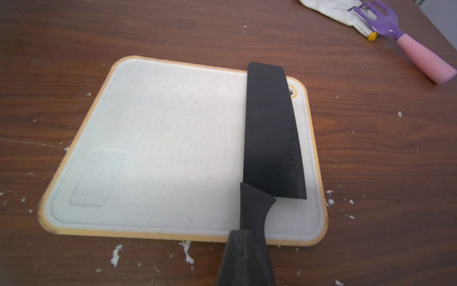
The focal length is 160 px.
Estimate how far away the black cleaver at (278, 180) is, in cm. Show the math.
Real size ≈ 6.9 cm
Edge pixels: (243, 175), (304, 184)
Size in pixels = sqrt((304 - 243)^2 + (184 - 175)^2) = 62 px
Distance = focal length * real size / size in pixels = 160 * 6.9 / 62 = 17.8 cm
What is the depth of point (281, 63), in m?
0.270
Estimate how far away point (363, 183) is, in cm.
19.2
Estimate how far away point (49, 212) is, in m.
0.142
